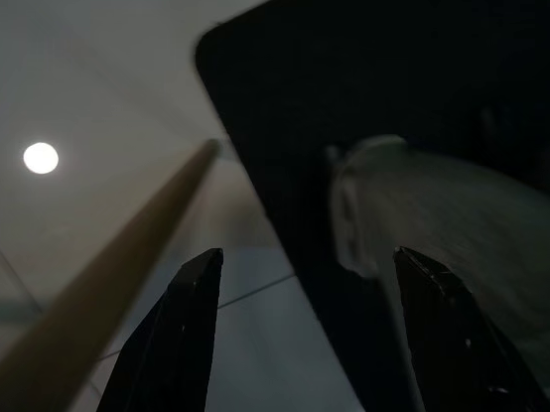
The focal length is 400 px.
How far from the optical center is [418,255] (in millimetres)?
100

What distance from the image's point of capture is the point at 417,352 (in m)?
0.095

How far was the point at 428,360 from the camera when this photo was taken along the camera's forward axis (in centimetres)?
8.8

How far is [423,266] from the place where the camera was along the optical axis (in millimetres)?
93

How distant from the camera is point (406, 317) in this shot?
104mm

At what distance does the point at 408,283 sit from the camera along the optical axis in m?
0.101
